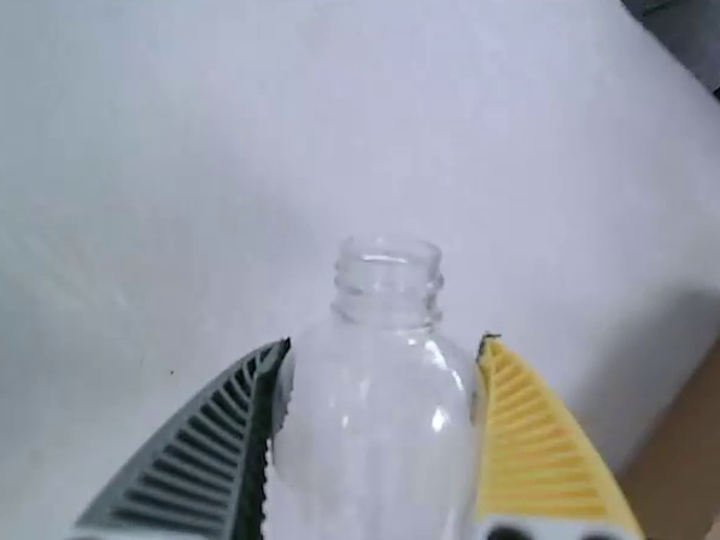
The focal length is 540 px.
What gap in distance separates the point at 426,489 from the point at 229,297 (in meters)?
0.127

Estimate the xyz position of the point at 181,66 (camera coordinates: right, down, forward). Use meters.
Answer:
(-0.078, -0.089, 0.239)

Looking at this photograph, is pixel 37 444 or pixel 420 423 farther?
pixel 37 444

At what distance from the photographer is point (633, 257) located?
28.1 centimetres

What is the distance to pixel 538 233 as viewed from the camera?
267 mm

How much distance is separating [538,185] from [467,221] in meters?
0.051

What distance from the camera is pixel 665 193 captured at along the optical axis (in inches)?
12.11

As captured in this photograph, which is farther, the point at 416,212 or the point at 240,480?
the point at 416,212

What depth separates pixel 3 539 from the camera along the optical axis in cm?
15.5

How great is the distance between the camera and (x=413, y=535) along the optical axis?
0.098 metres

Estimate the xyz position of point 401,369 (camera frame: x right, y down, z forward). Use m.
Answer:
(0.008, 0.019, 0.104)

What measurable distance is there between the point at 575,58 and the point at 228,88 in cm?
21.2

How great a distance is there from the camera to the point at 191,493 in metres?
0.083

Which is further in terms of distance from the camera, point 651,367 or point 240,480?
point 651,367

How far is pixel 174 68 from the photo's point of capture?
9.34 inches

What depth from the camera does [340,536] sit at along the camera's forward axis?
100mm

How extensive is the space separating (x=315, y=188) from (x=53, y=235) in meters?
0.102
